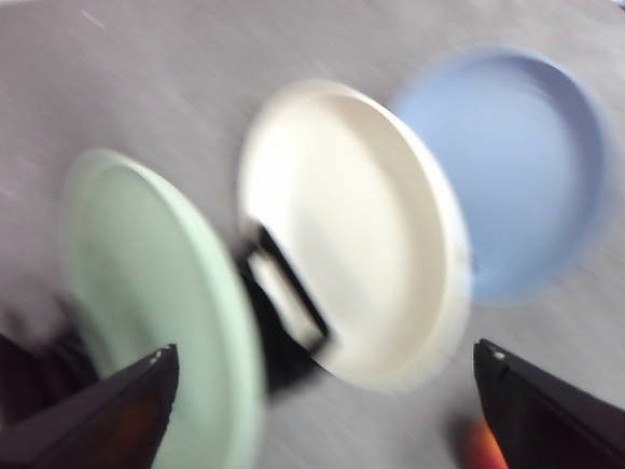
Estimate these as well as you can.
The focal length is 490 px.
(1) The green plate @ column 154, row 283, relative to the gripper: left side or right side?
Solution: left
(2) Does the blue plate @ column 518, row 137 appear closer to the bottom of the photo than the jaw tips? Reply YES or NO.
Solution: NO
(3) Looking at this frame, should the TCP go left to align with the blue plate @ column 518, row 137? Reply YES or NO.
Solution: NO
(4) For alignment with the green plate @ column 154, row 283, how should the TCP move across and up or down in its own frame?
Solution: 101mm left / 41mm down
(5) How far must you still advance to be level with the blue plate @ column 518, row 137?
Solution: 292mm
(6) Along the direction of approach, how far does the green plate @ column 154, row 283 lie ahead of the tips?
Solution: 148mm
